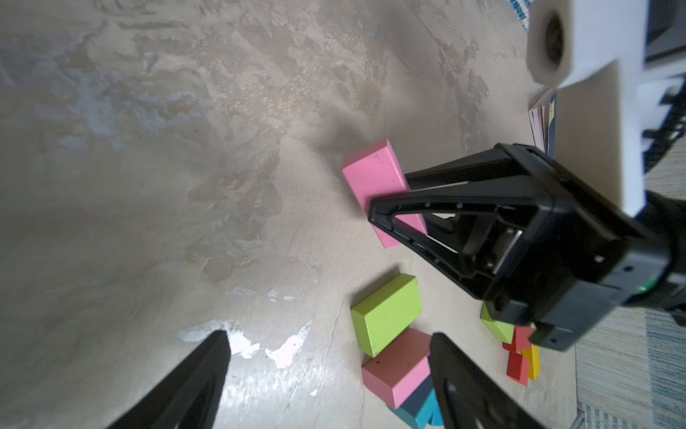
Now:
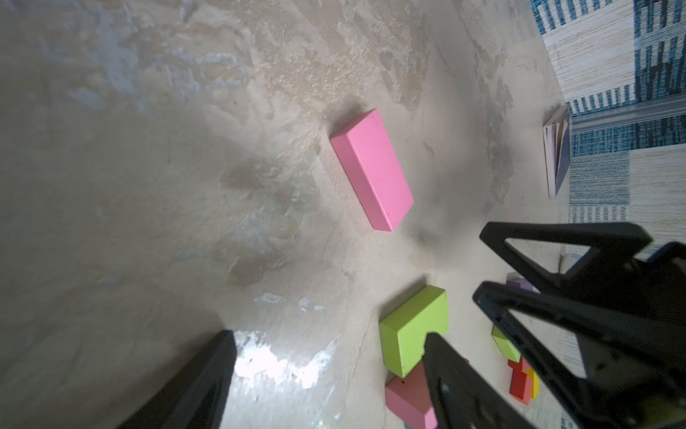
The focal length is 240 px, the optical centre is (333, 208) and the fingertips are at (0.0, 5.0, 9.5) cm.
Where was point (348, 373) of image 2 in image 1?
[321, 355]
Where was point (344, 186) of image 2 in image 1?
[306, 190]
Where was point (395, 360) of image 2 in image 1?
[366, 342]
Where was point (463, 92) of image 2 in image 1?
[428, 90]
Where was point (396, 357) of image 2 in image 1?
[366, 339]
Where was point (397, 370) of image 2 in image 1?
[368, 351]
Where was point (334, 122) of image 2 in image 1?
[291, 135]
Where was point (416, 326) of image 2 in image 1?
[386, 311]
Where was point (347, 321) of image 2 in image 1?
[317, 309]
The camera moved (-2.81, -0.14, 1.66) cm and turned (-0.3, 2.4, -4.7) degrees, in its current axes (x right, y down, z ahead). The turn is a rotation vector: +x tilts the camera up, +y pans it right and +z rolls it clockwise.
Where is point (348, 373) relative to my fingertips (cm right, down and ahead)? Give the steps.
In image 1: (321, 355)
Lens distortion: small
Corrected for the turn = (321, 355) rotated by (0.3, -2.4, 4.7) degrees = (299, 352)
Shift in x = 299 − 348 = -49 px
Pixels from centre = 299 − 333 = -34 px
Depth = (focal length × move right − pixels from centre × move ahead) / shift = (240 × (-2.81) − (-34) × 1.66) / (-49) = (-674.4 − (-56.44)) / (-49) = -617.96 / (-49) = 12.6 cm
Right of the camera ≈ 0.8 cm
Down from the camera ≈ 8.1 cm
Offset = (right, down, depth) − fingertips = (0.8, 8.1, 12.6) − (0.0, 5.0, 9.5) = (0.8, 3.1, 3.1) cm
Is that point where the fingertips would close? no
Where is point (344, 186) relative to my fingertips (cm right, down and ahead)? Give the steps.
In image 1: (306, 190)
Lens distortion: small
Corrected for the turn = (306, 190) rotated by (0.3, -2.4, 4.7) degrees = (297, 186)
Shift in x = 297 − 344 = -47 px
Pixels from centre = 297 − 333 = -36 px
Depth = (focal length × move right − pixels from centre × move ahead) / shift = (240 × (-2.81) − (-36) × 1.66) / (-47) = (-674.4 − (-59.76)) / (-47) = -614.64 / (-47) = 13.1 cm
Right of the camera = (x − centre x) × depth / focal length = (344 − 333) × 13.1 / 240 = 0.6 cm
Down from the camera = (y − centre y) × depth / focal length = (186 − 208) × 13.1 / 240 = -1.2 cm
Offset = (right, down, depth) − fingertips = (0.6, -1.2, 13.1) − (0.0, 5.0, 9.5) = (0.6, -6.2, 3.6) cm
Is that point where the fingertips would close? no
